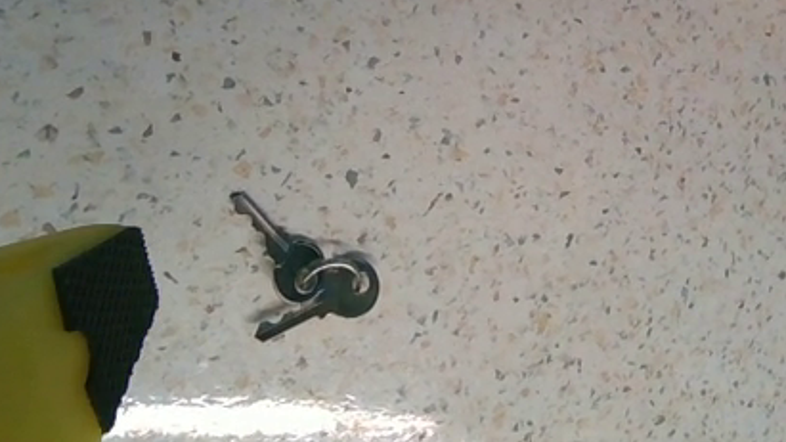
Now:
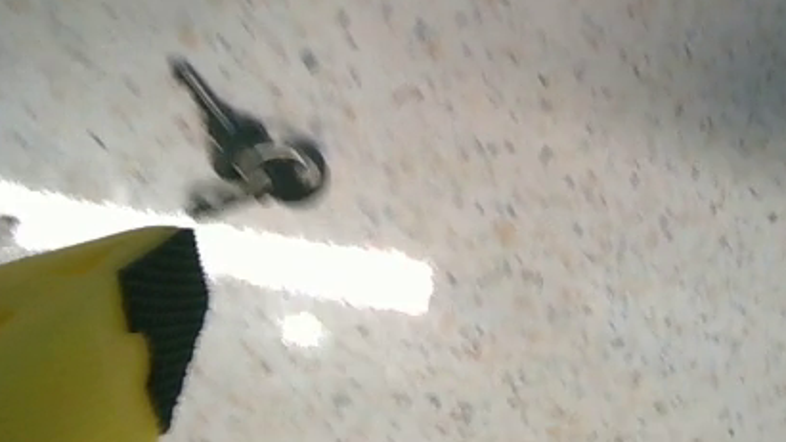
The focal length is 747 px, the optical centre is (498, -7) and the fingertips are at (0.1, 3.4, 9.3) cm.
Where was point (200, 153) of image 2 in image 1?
[261, 276]
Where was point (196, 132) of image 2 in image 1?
[256, 257]
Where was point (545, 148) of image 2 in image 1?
[569, 234]
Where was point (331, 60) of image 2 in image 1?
[370, 174]
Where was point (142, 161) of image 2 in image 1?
[209, 290]
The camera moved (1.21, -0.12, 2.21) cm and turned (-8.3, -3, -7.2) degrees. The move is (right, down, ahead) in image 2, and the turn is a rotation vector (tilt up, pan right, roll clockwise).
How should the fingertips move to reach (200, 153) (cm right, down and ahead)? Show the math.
In image 1: (261, 276)
Lens distortion: small
Without the rotation = (261, 276) rotated by (8.3, 3, 7.2) degrees = (287, 128)
Disparity in x = 287 - 200 = 87 px
Pixels from centre = 287 - 498 = -211 px
Depth = (focal length * move right - pixels from centre * move ahead) / disparity = (747 * 1.21 - (-211) * 2.21) / 87 = (903.87 - (-466.31)) / 87 = 1370.18 / 87 = 15.7 cm
Right of the camera = (x - centre x) * depth / focal length = (200 - 498) * 15.7 / 747 = -6.3 cm
Down from the camera = (y - centre y) * depth / focal length = (153 - (-7)) * 15.7 / 747 = 3.4 cm
From the fingertips = (right, down, depth) - fingertips = (-6.3, 3.4, 15.7) - (0.1, 3.4, 9.3) = (-6.4, 0.0, 6.4) cm
If I closed now, would that point be between the fingertips? no
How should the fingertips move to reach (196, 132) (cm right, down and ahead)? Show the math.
In image 1: (256, 257)
Lens distortion: small
Without the rotation = (256, 257) rotated by (8.3, 3, 7.2) degrees = (284, 110)
Disparity in x = 284 - 196 = 88 px
Pixels from centre = 284 - 498 = -214 px
Depth = (focal length * move right - pixels from centre * move ahead) / disparity = (747 * 1.21 - (-214) * 2.21) / 88 = (903.87 - (-472.94)) / 88 = 1376.81 / 88 = 15.6 cm
Right of the camera = (x - centre x) * depth / focal length = (196 - 498) * 15.6 / 747 = -6.3 cm
Down from the camera = (y - centre y) * depth / focal length = (132 - (-7)) * 15.6 / 747 = 2.9 cm
From the fingertips = (right, down, depth) - fingertips = (-6.3, 2.9, 15.6) - (0.1, 3.4, 9.3) = (-6.4, -0.5, 6.3) cm
If I closed now, would that point be between the fingertips? no
